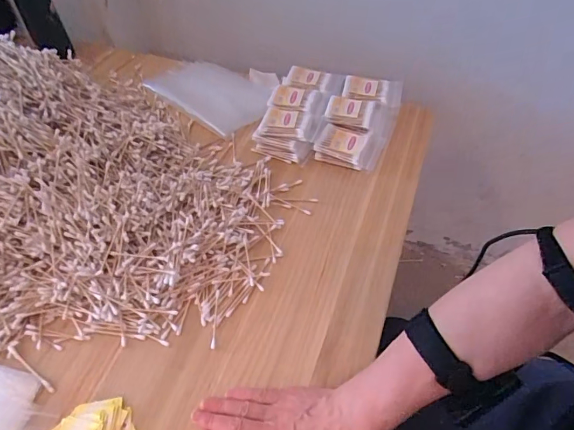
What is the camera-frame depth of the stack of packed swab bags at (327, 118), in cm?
65.1
